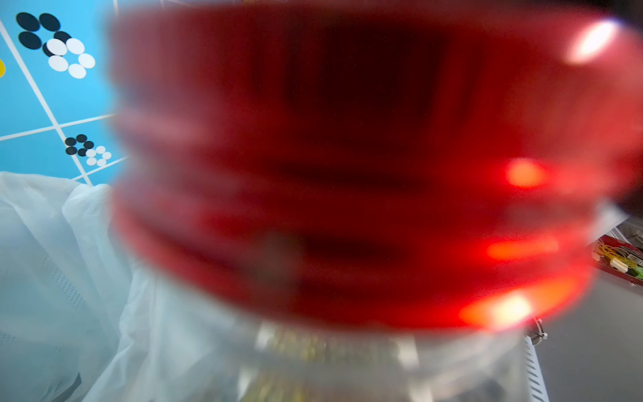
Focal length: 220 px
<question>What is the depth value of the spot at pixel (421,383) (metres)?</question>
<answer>0.166m.</answer>
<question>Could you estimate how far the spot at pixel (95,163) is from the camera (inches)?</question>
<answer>17.3in.</answer>
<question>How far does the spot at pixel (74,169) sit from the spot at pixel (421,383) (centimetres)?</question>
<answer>61.6cm.</answer>
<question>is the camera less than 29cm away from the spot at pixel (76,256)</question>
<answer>Yes.</answer>
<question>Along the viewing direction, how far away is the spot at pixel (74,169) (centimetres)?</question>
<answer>41.2cm.</answer>
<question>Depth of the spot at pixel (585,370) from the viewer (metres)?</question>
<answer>0.419m.</answer>
